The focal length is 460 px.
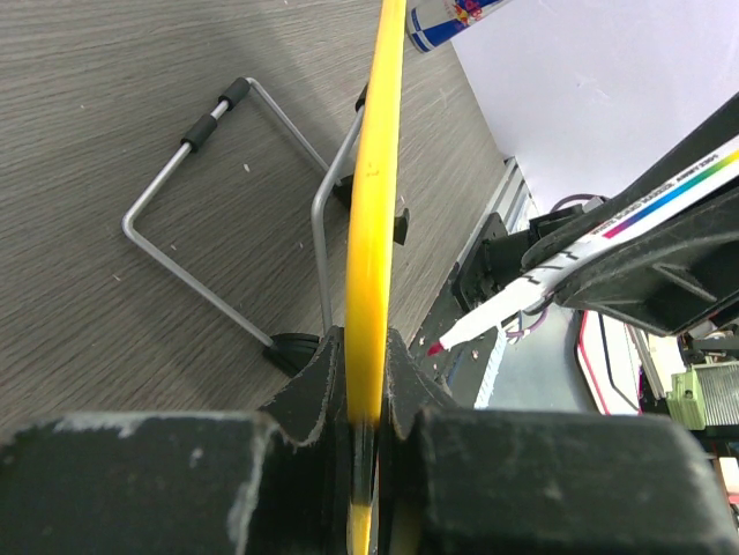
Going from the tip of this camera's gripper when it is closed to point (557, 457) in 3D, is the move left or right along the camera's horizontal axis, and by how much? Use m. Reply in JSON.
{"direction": "right", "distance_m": 0.017}

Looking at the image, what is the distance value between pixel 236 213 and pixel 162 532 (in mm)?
260

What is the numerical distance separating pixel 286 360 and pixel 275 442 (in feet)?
0.771

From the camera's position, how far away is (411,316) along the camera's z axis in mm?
404

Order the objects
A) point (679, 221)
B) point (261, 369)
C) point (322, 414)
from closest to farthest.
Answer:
point (322, 414), point (679, 221), point (261, 369)

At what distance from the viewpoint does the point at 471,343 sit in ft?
1.561

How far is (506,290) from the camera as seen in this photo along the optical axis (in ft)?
0.514

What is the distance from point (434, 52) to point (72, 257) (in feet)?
1.821

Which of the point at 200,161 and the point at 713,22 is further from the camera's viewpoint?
the point at 713,22

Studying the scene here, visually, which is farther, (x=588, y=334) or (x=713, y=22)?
(x=588, y=334)

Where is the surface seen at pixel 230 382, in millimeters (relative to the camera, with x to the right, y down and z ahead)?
(-75, 55, 242)

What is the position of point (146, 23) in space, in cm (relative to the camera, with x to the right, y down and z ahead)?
(-12.8, -14.5, 25.5)

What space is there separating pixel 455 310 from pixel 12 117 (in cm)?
38.4

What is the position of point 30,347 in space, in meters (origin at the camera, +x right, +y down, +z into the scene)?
(-0.133, 0.026, 0.176)

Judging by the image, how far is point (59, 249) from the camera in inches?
7.55

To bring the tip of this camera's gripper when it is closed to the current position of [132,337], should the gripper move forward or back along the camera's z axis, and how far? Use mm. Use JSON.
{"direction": "forward", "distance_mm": 58}

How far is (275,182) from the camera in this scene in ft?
1.004

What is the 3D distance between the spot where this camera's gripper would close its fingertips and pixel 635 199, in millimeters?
103

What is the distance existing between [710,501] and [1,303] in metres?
0.217

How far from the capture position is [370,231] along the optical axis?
0.300 feet

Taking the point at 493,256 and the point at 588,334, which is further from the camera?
the point at 588,334

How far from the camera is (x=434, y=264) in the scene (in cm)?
46.1

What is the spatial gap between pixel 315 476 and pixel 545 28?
747 millimetres

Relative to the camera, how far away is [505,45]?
0.671m

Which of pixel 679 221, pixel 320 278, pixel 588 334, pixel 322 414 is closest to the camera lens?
pixel 322 414

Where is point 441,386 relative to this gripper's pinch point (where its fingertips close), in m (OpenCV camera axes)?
(0.067, 0.077, 0.255)

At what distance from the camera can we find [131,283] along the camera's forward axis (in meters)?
0.213
